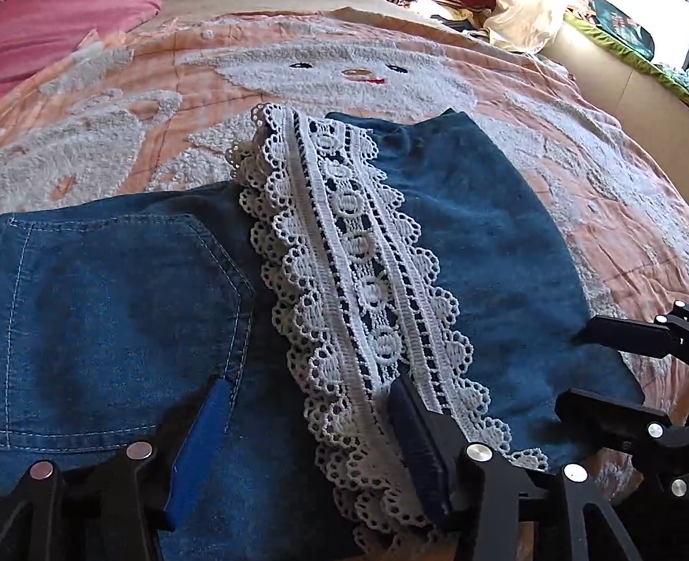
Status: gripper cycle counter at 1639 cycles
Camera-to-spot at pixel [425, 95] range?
I'd say 0.314m.
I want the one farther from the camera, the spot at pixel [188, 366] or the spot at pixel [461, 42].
The more distant is the spot at pixel [461, 42].
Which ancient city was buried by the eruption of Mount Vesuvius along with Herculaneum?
Pompeii
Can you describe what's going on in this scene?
Blue denim fabric and a strip of white lace are laid out on a peach and white patterned cover. Black gripper jaws reach in from the bottom and right edges. More cloth items are visible in the background.
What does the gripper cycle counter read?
The gripper cycle counter reads 1639 cycles.
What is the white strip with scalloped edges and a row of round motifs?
It is a piece of white crochet-style lace.
